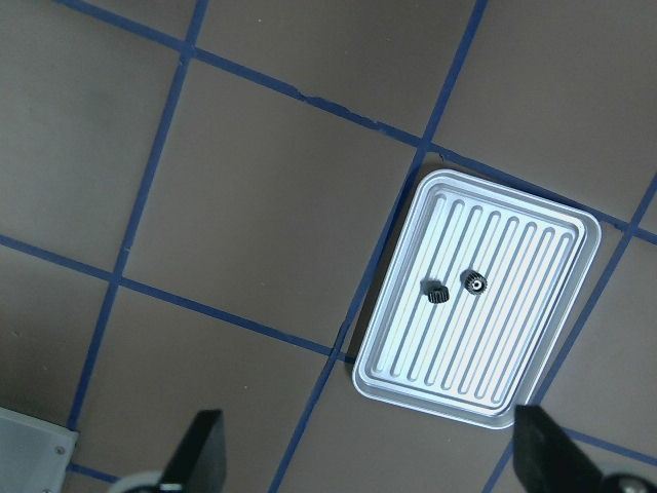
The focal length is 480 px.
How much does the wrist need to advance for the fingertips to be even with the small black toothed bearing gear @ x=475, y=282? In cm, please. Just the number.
33.5
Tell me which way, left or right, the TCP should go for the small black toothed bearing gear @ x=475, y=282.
right
